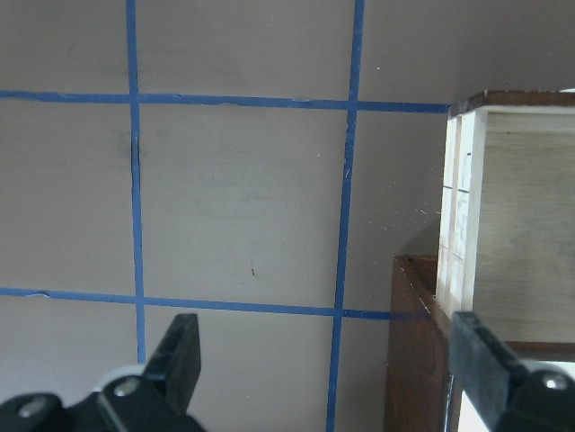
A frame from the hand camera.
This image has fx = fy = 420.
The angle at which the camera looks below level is 78 deg.
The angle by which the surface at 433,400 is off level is 88 deg.
